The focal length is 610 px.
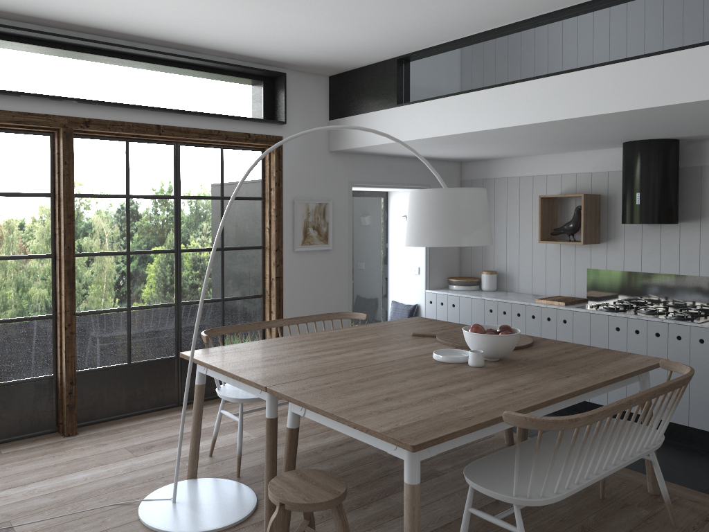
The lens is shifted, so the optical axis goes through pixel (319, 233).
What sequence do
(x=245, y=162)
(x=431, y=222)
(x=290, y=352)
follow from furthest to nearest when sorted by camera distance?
(x=245, y=162) → (x=290, y=352) → (x=431, y=222)

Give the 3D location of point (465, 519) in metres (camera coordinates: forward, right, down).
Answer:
(2.57, 0.62, 1.20)

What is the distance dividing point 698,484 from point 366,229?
3876 mm

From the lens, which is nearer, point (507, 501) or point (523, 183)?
point (507, 501)

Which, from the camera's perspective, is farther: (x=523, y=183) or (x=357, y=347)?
(x=523, y=183)

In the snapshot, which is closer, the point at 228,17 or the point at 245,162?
the point at 228,17

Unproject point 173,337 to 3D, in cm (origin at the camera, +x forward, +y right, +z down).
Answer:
(495, -118, 84)

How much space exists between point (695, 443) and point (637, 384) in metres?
0.54

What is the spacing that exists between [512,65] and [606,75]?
0.74 m

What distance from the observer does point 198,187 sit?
5.05 metres

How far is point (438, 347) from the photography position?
12.2 feet

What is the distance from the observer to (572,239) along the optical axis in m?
5.83

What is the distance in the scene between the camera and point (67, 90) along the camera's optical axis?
172 inches

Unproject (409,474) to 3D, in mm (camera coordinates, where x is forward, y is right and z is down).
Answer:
(2234, 333, 880)

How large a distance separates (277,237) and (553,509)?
119 inches

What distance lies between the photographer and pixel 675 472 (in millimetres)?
4015

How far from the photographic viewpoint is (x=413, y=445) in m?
2.13

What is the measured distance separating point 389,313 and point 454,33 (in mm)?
3542

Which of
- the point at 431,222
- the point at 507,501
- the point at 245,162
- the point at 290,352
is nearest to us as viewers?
the point at 507,501

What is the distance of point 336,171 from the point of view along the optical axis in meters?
5.77

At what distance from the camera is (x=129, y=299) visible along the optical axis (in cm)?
471

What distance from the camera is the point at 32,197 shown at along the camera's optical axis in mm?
4273

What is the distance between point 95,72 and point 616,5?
353 centimetres
